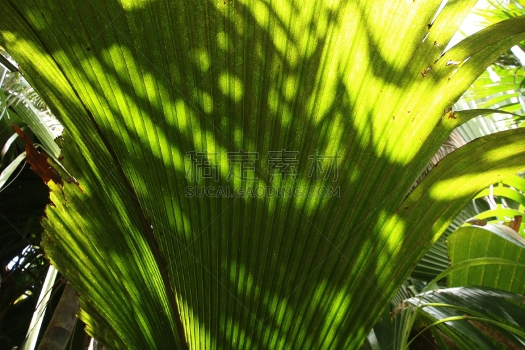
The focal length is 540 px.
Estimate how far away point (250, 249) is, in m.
1.30
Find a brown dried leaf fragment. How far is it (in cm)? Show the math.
Position in the image: (39, 160)
Edge pixels: (13, 125), (62, 184)
Span in pixels = √((62 - 13)² + (184 - 125)²) = 77 px
Physical span ≈ 20.0 cm
Depth = focal length × physical span / span in pixels = 540 × 20.0 / 77 = 140.3 cm
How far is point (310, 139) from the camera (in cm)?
119.1
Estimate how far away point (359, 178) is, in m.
1.22
